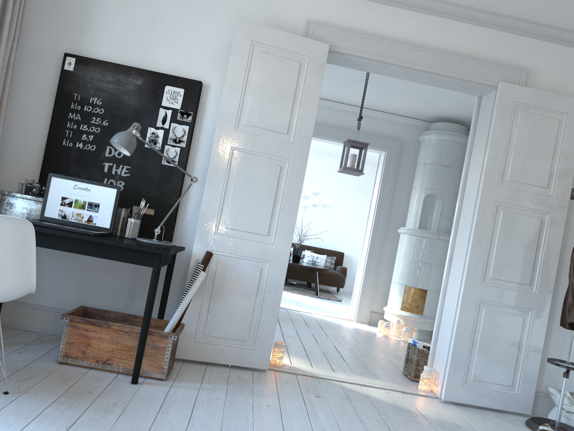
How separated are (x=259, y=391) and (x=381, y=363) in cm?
174

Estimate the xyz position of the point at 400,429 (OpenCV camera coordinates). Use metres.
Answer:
(0.65, 1.17, 2.85)

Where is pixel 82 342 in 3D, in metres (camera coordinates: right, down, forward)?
(-1.18, 0.67, 2.86)

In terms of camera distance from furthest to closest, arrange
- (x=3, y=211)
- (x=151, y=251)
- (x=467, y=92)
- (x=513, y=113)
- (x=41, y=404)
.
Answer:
(x=467, y=92)
(x=513, y=113)
(x=3, y=211)
(x=151, y=251)
(x=41, y=404)

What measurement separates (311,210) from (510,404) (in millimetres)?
7306

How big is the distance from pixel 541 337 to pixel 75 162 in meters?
3.52

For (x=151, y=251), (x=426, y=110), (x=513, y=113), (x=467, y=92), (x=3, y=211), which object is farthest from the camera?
(x=426, y=110)

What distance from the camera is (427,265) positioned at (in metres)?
6.09

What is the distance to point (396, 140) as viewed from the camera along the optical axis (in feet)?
21.8

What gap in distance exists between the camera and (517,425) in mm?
3347

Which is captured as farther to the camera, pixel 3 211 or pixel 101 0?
pixel 101 0

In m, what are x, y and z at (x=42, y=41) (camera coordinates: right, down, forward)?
(-1.69, -1.26, 3.44)

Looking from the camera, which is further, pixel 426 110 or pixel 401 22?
pixel 426 110

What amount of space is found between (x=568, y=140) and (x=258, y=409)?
289 cm

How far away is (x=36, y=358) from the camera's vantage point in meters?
2.86

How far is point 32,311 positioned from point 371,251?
170 inches

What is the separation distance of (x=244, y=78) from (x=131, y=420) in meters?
2.23

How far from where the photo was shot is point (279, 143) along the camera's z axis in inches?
136

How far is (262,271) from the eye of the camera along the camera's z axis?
3.45 meters

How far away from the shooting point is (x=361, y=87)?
19.0ft

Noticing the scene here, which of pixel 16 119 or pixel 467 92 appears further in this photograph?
pixel 467 92

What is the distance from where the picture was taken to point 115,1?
11.4 feet

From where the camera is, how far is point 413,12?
3635 millimetres
